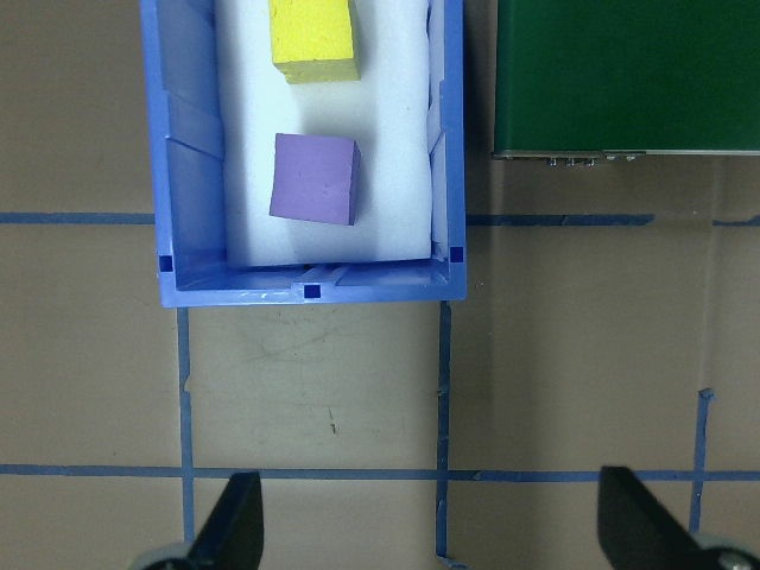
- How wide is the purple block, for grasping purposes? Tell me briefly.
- The purple block: about 59 millimeters.
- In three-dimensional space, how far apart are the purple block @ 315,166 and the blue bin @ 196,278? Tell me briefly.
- Straight line: 116 millimeters.
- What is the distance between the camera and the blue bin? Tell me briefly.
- I'd say 392 millimeters.
